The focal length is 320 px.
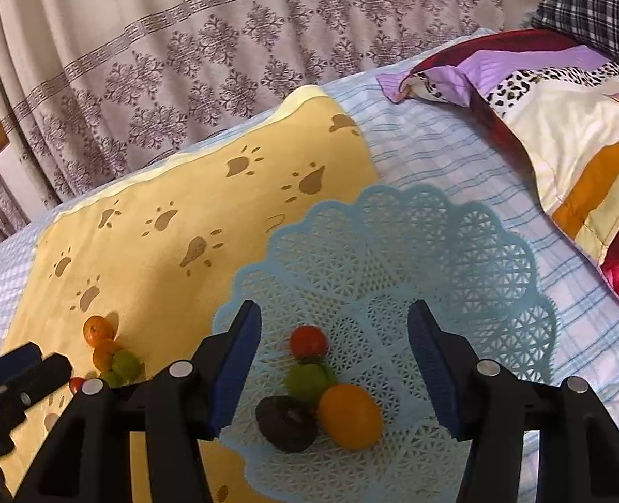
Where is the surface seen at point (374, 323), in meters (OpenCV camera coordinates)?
(0.046, 0.052, 0.220)

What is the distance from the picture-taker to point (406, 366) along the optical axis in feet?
0.624

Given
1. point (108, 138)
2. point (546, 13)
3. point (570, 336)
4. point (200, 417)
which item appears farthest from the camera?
point (108, 138)

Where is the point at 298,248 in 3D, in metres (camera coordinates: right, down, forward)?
(-0.009, -0.003, 0.245)

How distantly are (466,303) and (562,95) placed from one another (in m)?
0.239

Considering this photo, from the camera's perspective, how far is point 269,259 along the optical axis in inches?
9.57

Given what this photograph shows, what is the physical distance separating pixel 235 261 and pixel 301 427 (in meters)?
0.191

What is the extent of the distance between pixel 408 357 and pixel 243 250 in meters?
0.197

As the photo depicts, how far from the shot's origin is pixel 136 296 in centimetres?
33.6

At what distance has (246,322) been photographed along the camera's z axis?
10.7cm

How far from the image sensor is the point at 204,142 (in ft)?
1.861

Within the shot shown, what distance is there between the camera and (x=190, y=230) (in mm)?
381

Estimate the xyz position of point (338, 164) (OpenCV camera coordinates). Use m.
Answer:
(0.033, -0.099, 0.355)

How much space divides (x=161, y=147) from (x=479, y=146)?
87.5cm

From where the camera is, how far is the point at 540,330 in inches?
5.00

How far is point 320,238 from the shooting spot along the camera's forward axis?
24.4cm

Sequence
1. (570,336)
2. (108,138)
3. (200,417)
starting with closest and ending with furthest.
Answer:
1. (200,417)
2. (570,336)
3. (108,138)

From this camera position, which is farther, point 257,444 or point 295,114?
point 295,114

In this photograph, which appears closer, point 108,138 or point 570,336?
point 570,336

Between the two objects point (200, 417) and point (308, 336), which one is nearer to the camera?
point (200, 417)

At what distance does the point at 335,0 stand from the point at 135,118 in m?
0.651

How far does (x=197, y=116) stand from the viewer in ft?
2.581

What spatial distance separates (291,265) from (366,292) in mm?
61
